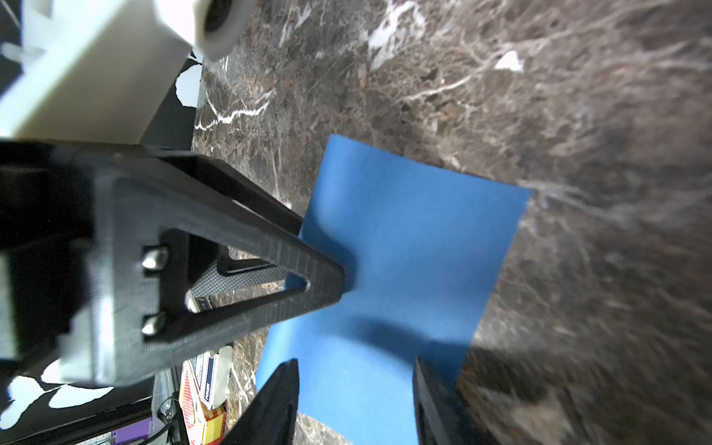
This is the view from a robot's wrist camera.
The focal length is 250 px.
How far must the end effector move forward until its tips are level with the paper seen at 416,230? Tell me briefly. Answer: That'd be 0.9 inches.
is it lined up with the paper seen at 416,230 within 1 inch or not
Reply YES or NO. Answer: NO
